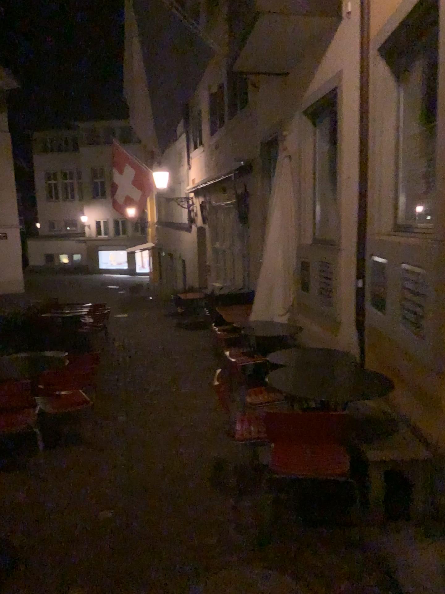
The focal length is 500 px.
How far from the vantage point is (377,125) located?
12.5 ft

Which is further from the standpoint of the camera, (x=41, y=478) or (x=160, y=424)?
(x=160, y=424)

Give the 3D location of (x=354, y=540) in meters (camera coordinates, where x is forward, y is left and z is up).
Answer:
(2.66, -0.71, -1.34)

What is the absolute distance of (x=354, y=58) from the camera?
4.42m

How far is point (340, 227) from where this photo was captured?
4.88 meters

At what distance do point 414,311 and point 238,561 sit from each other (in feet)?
5.73

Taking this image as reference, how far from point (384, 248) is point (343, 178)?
1374 millimetres

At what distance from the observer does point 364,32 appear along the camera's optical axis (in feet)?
13.7

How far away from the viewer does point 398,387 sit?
344 centimetres

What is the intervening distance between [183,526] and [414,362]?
1715mm

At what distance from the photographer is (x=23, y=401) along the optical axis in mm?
3586

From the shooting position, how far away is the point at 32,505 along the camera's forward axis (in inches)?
126

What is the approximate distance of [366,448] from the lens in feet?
9.39

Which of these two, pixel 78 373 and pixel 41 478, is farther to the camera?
pixel 78 373

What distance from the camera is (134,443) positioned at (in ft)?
14.1

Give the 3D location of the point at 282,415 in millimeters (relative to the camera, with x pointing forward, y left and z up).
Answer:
(2551, -315, -643)

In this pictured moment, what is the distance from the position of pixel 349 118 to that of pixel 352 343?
2.12m

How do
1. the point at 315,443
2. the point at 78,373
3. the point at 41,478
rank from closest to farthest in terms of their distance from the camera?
the point at 315,443 < the point at 41,478 < the point at 78,373

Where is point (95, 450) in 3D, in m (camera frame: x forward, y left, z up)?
(4.14, 1.06, -1.33)

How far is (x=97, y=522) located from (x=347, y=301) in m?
2.97

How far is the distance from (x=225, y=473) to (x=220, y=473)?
1.4 inches

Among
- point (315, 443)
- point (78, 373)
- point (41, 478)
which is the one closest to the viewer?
point (315, 443)

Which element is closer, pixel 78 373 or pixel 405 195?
pixel 405 195
